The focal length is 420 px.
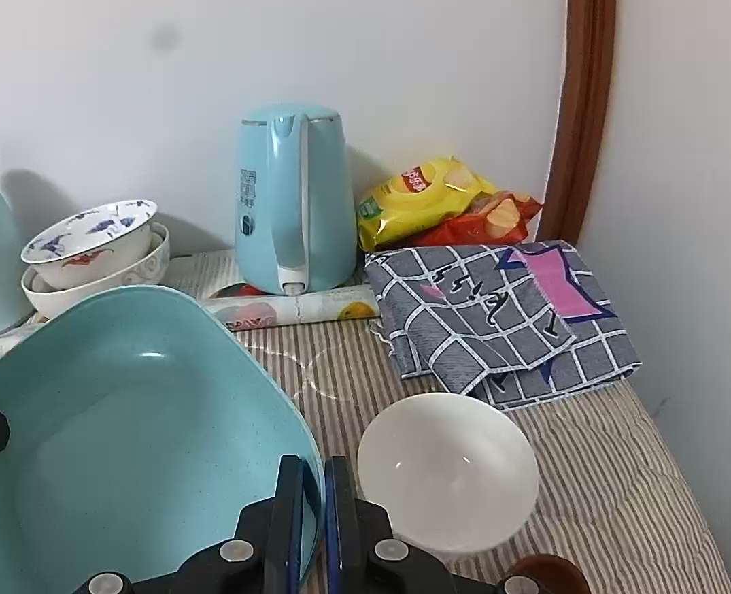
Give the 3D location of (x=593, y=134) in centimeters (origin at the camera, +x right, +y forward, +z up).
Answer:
(35.2, 54.4, 26.0)

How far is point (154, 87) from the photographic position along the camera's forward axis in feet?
1.436

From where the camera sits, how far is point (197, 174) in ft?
1.697

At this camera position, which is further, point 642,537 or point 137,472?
point 642,537

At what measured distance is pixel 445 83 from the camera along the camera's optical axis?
1.722 feet

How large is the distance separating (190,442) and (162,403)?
0.067ft

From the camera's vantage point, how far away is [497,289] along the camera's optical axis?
424 millimetres

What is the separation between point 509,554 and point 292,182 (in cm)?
34.6

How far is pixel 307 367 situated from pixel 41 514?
293 millimetres

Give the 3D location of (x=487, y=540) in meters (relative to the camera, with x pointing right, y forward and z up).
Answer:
(0.077, 0.213, -0.141)

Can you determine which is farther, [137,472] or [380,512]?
[137,472]

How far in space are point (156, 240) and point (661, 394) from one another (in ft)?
2.275

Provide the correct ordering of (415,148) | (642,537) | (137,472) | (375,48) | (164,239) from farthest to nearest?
(415,148), (375,48), (164,239), (642,537), (137,472)

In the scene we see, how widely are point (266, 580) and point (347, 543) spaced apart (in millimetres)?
18

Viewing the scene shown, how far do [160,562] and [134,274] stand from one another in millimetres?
352

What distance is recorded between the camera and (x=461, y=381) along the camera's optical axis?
12.69 inches

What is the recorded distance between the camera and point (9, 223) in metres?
0.392

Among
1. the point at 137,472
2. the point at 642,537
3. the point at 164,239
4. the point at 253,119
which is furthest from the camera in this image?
the point at 164,239

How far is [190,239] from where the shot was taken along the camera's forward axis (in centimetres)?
56.3

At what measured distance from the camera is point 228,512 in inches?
4.58

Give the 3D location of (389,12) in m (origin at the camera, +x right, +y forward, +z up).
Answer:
(0.043, 0.456, 0.373)

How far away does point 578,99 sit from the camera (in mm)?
527
